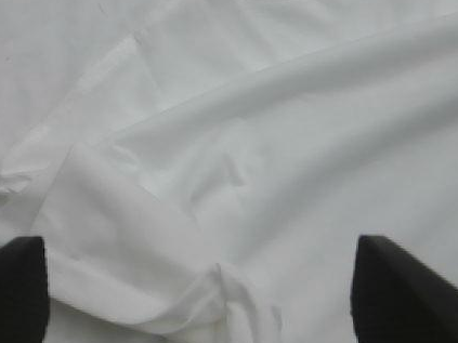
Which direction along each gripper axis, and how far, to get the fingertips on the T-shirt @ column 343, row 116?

right 90 millimetres, then down 37 millimetres, then forward 214 millimetres

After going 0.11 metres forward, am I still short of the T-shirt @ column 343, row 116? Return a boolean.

true

